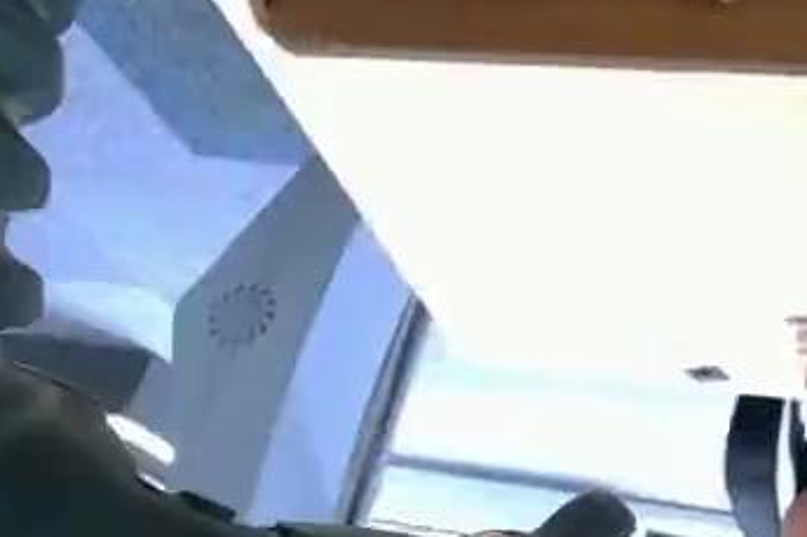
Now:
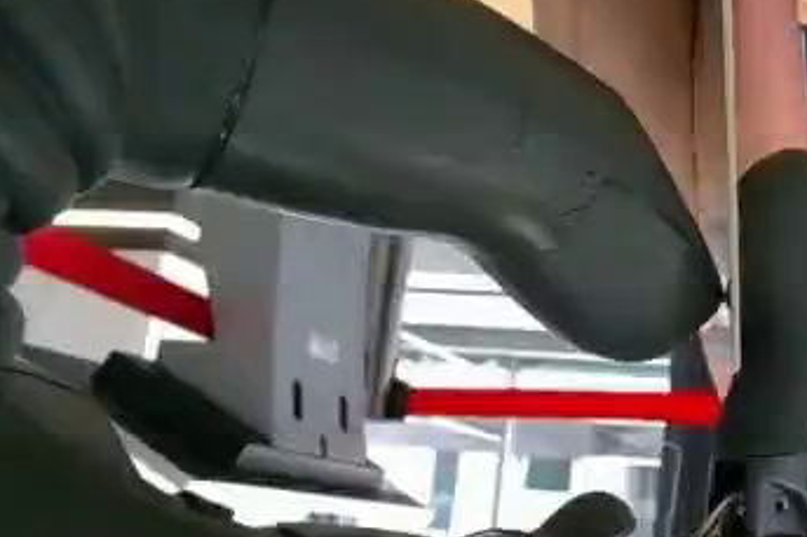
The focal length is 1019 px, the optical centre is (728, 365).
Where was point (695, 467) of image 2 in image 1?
out of view
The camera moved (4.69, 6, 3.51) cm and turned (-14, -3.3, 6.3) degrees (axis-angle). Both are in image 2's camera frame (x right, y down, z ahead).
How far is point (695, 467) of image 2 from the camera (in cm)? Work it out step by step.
Match in image 1: out of view, so can't triangulate
Depth ≈ 325.6 cm
